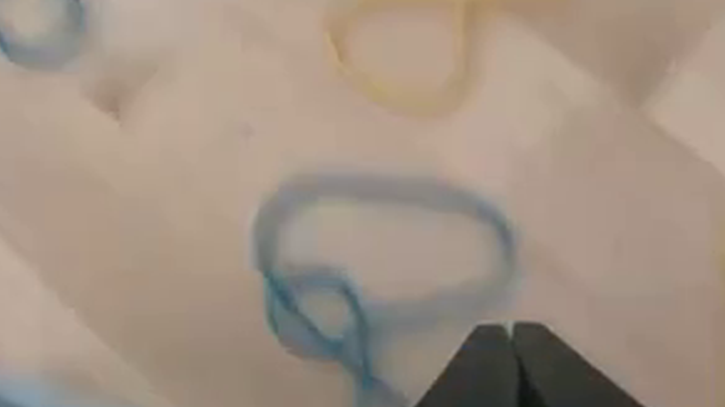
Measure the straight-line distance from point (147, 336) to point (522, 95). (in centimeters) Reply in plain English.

It comes to 12.2 centimetres.

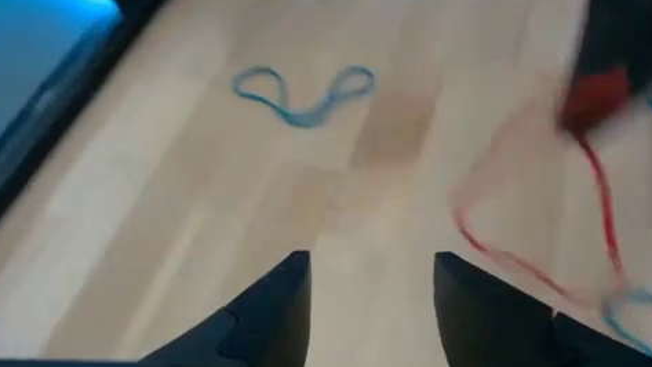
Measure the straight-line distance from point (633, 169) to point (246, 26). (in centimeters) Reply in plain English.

It comes to 33.0 centimetres.

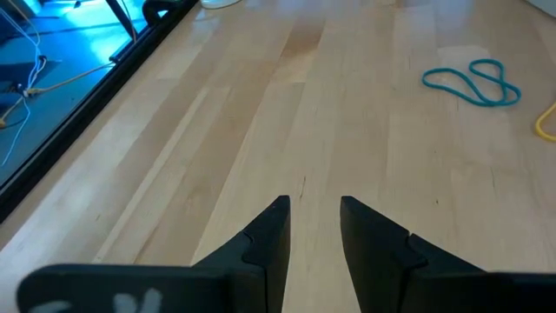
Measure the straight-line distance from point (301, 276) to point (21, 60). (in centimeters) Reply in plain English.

It comes to 434.7 centimetres.

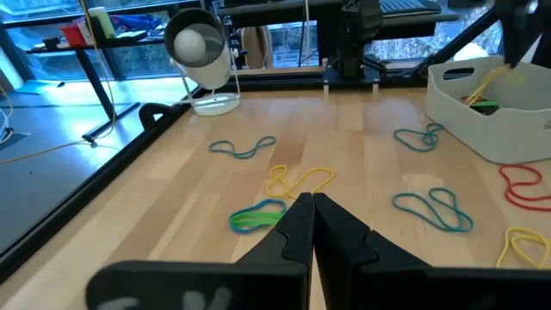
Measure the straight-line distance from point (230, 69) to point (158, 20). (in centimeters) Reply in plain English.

It comes to 216.7 centimetres.

